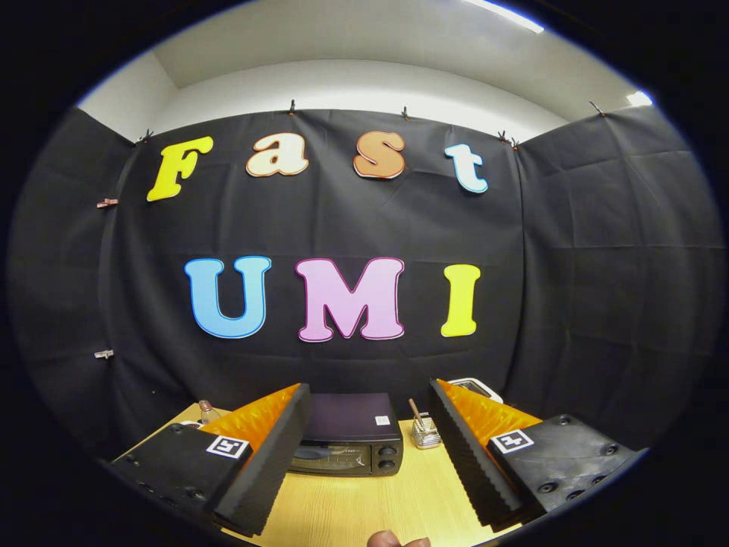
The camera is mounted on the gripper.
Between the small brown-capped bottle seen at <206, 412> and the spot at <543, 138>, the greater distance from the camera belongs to the spot at <543, 138>.
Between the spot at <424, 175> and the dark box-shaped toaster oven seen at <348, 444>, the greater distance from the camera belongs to the spot at <424, 175>.
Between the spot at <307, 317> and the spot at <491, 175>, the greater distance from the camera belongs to the spot at <491, 175>.
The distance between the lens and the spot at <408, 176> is 854 mm.
